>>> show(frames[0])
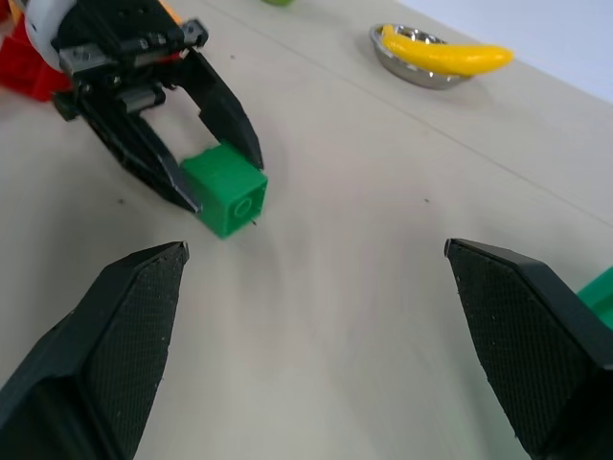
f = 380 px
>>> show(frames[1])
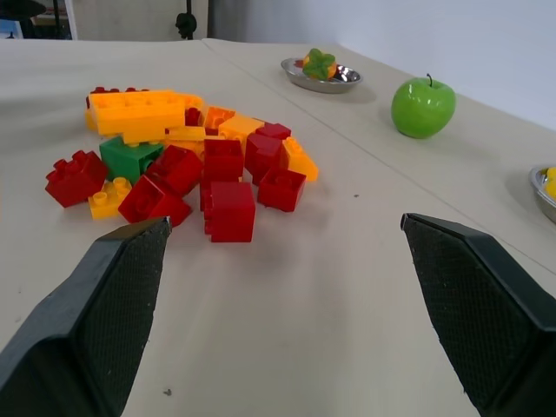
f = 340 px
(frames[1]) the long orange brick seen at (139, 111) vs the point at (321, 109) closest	long orange brick seen at (139, 111)
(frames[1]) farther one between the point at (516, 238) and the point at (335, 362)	point at (516, 238)
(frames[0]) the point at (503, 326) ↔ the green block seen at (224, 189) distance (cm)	15.2
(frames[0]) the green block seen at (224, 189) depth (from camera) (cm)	19.9
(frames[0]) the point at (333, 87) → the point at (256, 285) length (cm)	25.8
